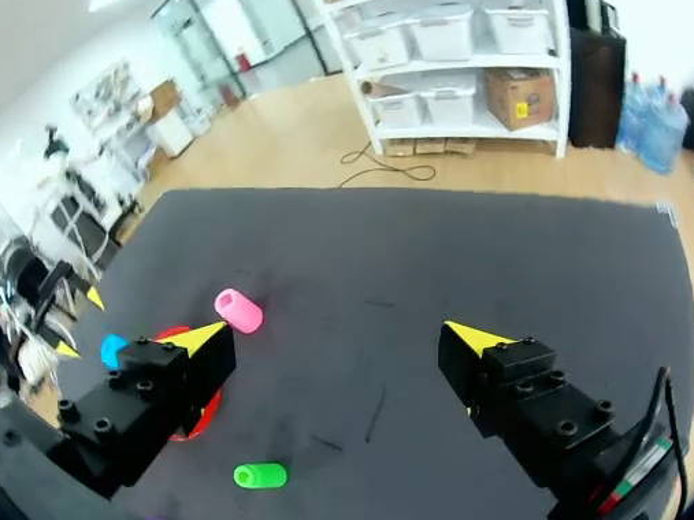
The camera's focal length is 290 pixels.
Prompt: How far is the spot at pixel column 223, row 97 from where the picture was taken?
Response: 369.9 centimetres

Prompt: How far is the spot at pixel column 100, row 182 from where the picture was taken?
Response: 285.9 centimetres

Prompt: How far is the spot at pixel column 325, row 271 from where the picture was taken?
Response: 37.3 centimetres

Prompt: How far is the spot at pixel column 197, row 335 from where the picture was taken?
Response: 8.8 centimetres

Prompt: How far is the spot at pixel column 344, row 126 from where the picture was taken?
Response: 205.3 centimetres

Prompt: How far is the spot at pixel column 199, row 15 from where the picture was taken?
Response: 262.8 centimetres

